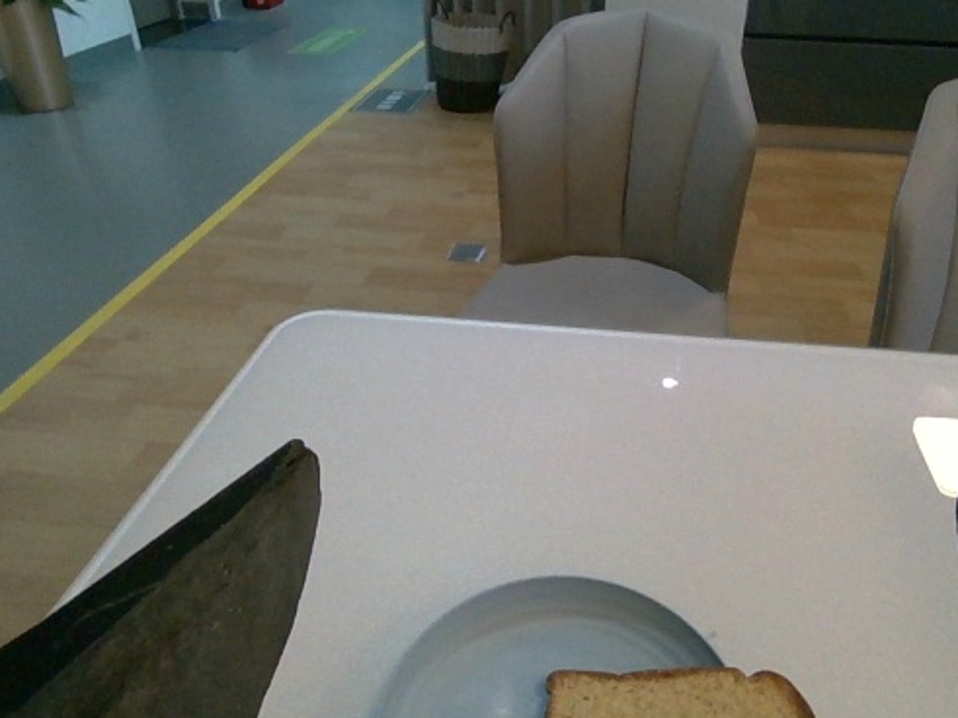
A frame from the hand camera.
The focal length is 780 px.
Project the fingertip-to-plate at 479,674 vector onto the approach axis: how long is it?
Around 20.4 centimetres to go.
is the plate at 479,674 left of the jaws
yes
